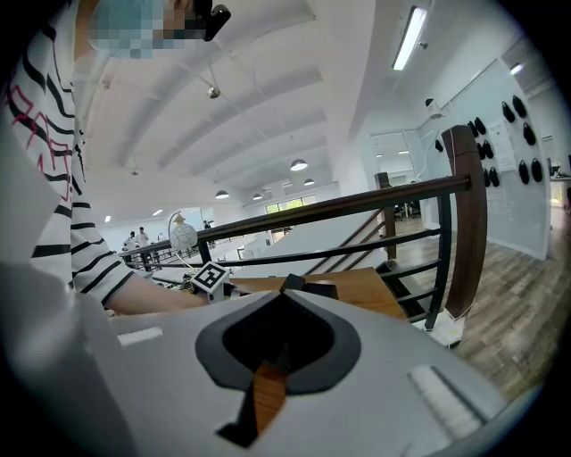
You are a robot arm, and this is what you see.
What's the extra depth of the surface at <199, 148> beyond the surface at <362, 280> (m)? Number only.
3.24
Using depth, how far is the surface at <207, 185> from the surface at <186, 182> (m)? Number only.
1.01
Can you see whether the surface at <164, 173> or the surface at <186, 182> is farther from the camera?
surface at <186, 182>
Which is the far one, the surface at <234, 146> or the surface at <207, 185>?
surface at <207, 185>
